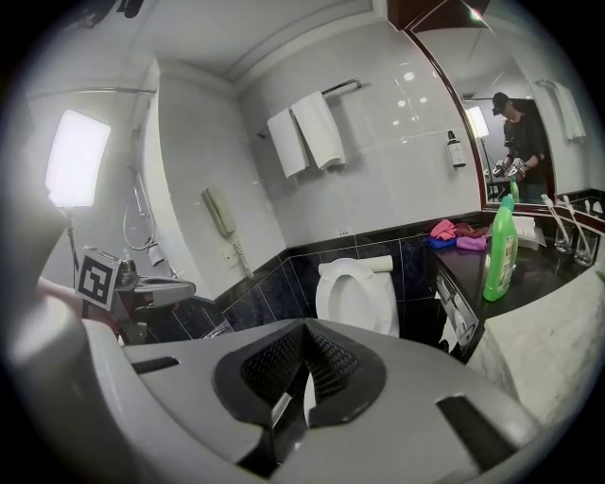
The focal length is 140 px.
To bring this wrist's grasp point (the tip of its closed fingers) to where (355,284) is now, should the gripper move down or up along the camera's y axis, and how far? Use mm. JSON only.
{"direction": "down", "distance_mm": 135}

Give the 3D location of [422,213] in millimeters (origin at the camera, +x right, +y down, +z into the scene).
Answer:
(577, -143, 577)

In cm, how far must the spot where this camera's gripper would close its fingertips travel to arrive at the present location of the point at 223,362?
6.7

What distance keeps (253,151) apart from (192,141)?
420 mm

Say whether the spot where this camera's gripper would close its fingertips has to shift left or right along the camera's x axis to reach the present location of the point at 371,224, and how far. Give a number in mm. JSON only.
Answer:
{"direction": "right", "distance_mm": 361}

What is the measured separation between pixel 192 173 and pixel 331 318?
0.926 m

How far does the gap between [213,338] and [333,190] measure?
770 millimetres

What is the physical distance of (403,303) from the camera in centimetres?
75.3

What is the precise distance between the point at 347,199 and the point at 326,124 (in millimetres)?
383

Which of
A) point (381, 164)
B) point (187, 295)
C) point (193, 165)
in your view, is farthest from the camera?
point (381, 164)

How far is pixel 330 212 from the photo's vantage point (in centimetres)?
77.4

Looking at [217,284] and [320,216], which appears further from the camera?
[320,216]

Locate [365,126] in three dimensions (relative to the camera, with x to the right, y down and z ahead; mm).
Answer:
(298, -565, 552)

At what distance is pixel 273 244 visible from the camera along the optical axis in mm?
879

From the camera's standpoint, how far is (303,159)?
0.645 metres

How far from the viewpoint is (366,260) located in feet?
2.426

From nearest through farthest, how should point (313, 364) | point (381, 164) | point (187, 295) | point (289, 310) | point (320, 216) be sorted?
point (313, 364) → point (187, 295) → point (381, 164) → point (320, 216) → point (289, 310)

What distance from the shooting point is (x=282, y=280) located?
0.886 m

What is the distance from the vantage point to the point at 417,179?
0.539 metres

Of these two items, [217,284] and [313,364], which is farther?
[217,284]

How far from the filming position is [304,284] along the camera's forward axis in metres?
1.021

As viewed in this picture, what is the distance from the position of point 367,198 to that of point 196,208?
783 millimetres

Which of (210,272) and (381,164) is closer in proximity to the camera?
(210,272)

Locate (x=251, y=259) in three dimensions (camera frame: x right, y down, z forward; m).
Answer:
(-0.268, 0.088, 0.712)

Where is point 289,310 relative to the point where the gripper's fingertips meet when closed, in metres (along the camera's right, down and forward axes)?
(-0.087, 0.396, 0.784)

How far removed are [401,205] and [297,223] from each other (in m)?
0.588

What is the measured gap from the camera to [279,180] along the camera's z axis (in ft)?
2.734
